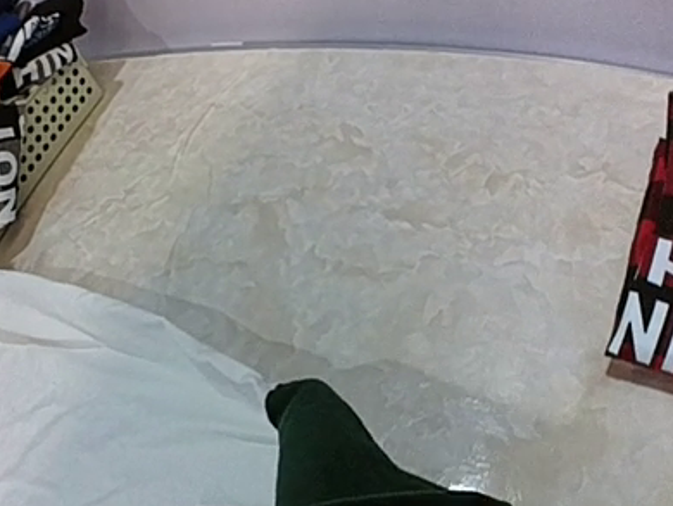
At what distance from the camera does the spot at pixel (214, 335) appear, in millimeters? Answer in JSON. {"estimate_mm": 408}
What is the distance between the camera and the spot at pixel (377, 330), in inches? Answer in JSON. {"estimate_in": 14.7}
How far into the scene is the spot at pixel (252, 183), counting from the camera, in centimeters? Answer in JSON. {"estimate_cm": 48.4}
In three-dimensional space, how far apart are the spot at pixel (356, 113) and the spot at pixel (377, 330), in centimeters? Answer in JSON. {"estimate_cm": 20.8}
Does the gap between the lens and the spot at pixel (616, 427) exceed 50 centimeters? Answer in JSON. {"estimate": false}
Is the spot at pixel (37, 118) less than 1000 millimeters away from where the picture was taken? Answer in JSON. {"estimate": true}
